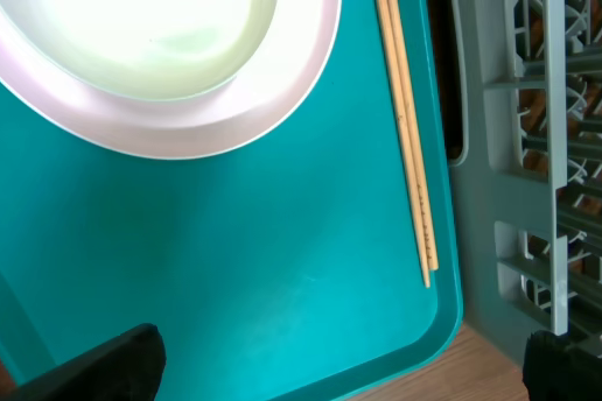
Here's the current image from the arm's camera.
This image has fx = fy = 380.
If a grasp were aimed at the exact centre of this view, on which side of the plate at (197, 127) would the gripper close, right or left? Right.
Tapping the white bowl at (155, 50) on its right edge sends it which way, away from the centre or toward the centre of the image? Away from the centre.
